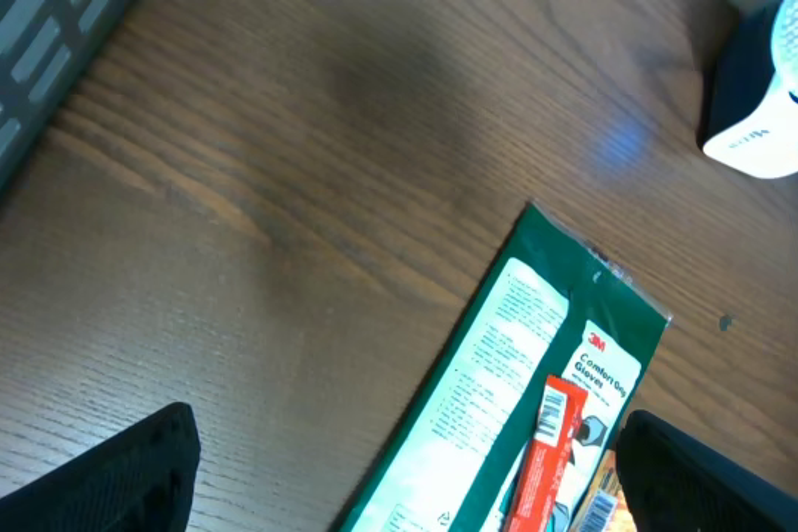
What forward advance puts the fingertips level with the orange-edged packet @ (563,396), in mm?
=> 165 mm
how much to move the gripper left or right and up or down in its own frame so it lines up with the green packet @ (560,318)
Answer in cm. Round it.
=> 10 cm to the right and 9 cm down
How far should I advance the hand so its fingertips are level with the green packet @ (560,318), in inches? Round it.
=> 8 in
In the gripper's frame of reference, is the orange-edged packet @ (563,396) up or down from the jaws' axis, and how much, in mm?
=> 134 mm down
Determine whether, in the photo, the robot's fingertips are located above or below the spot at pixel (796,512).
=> above
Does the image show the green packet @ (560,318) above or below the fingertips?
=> above
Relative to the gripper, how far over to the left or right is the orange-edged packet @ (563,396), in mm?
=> 96 mm to the right
